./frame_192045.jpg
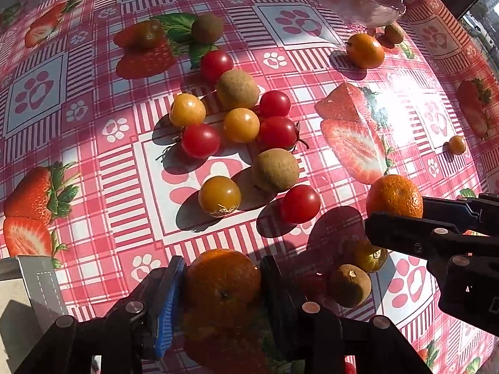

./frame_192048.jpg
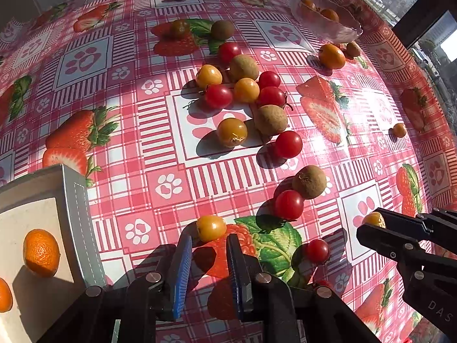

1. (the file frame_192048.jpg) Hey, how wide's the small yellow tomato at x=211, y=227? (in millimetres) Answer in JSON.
{"value_mm": 19}
